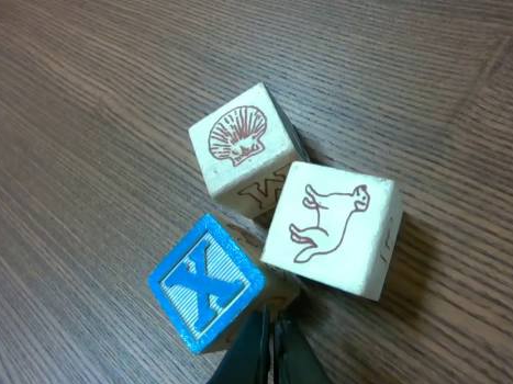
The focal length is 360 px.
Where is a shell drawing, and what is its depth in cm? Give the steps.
Position in the image: (238, 130)
Endpoints: (210, 151), (266, 119)
Size in pixels = √((266 - 210)² + (151 - 119)²) = 64 px
True size ≈ 2.1 cm
Depth = focal length × true size / size in pixels = 360 × 2.1 / 64 = 11.8 cm
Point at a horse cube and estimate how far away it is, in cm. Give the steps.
Position in the image: (334, 228)
Endpoints: (319, 281), (350, 173)
Size in pixels = √((350 - 319)² + (281 - 173)²) = 112 px
True size ≈ 2.9 cm
Depth = focal length × true size / size in pixels = 360 × 2.9 / 112 = 9.3 cm
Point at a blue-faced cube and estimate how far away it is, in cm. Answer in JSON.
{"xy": [212, 283], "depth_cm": 9.9}
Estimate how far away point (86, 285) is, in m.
0.16
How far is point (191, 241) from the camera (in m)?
0.11
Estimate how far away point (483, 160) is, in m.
0.11
